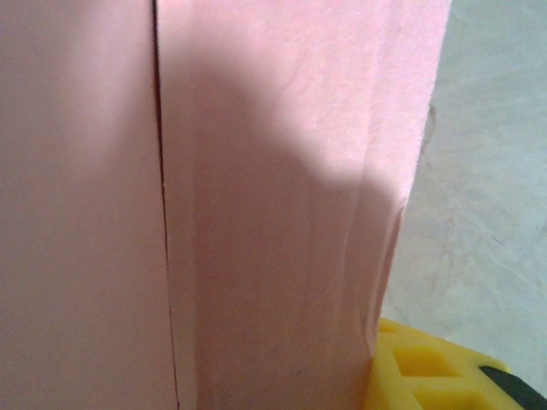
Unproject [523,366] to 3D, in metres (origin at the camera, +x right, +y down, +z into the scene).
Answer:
(0.091, 0.057, 0.118)

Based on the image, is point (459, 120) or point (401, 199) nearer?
point (401, 199)

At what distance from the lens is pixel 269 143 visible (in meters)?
0.06

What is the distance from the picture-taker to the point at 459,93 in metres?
0.14

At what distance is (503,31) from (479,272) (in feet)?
0.31

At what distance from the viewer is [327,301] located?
6.4cm

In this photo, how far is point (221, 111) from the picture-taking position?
0.181ft

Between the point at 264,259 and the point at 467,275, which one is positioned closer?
the point at 264,259

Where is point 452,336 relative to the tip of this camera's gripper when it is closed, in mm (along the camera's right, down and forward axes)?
(71, 16, 37)

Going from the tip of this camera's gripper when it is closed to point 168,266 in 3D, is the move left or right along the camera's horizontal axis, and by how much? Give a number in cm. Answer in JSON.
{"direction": "left", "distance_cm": 1.8}

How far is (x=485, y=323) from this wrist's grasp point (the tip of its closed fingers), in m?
0.09

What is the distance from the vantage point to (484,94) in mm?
132

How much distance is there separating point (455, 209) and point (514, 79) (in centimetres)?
5.4

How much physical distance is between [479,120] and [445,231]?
46 millimetres

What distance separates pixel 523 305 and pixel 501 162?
0.174 feet

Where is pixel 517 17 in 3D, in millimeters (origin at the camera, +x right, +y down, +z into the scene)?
(96, -73, 128)

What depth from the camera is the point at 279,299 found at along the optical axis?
0.06 metres

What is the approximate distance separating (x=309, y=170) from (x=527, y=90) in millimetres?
118

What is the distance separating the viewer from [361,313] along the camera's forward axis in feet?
0.21

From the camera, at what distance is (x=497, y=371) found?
2.42 inches

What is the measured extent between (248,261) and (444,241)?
105mm

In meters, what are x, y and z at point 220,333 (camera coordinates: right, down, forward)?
(-0.009, 0.024, 0.062)

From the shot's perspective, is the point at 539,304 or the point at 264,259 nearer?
the point at 264,259

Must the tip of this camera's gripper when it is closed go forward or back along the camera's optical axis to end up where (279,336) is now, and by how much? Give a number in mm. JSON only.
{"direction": "back", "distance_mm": 29}

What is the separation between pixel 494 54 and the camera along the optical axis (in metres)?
0.13
